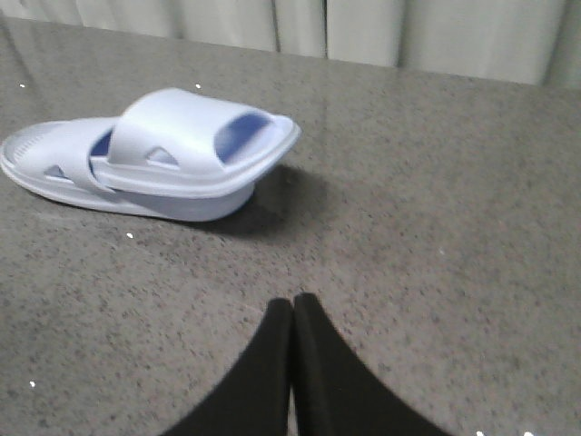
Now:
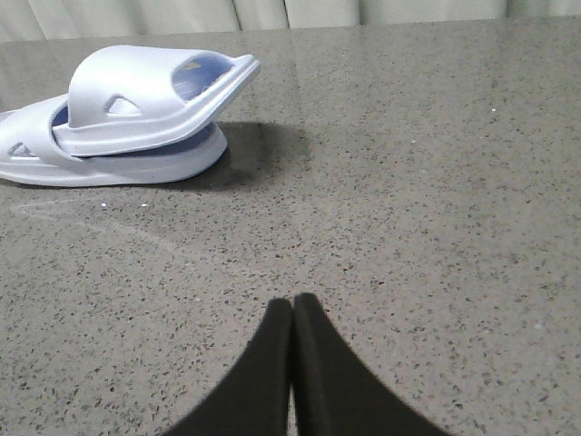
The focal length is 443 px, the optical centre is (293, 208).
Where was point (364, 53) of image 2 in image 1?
[397, 102]
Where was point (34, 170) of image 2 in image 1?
[66, 191]
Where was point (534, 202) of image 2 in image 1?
[543, 305]
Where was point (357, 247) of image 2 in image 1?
[369, 325]
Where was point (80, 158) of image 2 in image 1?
[113, 190]
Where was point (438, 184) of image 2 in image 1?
[453, 270]
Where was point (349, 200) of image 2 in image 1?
[367, 272]
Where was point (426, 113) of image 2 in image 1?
[450, 185]
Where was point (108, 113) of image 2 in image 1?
[148, 159]
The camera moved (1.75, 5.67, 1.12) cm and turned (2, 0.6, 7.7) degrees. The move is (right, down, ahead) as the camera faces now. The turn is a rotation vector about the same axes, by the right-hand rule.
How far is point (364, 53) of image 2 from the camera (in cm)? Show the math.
Same point in image 1: (397, 102)
Lens distortion: small
Corrected for the turn = (397, 102) rotated by (-2, -0.6, -7.7) degrees = (377, 106)
Shift in y = 106 − 53 = 53 px
Pixels from centre = 106 − 208 = -102 px
Depth = (focal length × move down − pixels from centre × move ahead) ÷ shift = (443 × 5.67 − (-102) × 1.12) ÷ 53 = (2511.81 − (-114.24)) ÷ 53 = 2626.05 ÷ 53 = 49.5 cm
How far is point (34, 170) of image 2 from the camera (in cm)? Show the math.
Same point in image 1: (66, 191)
Lens distortion: small
Corrected for the turn = (66, 191) rotated by (-2, -0.6, -7.7) degrees = (61, 237)
Shift in y = 237 − 170 = 67 px
Pixels from centre = 237 − 208 = 29 px
Depth = (focal length × move down − pixels from centre × move ahead) ÷ shift = (443 × 5.67 − 29 × 1.12) ÷ 67 = (2511.81 − 32.48) ÷ 67 = 2479.33 ÷ 67 = 37.0 cm
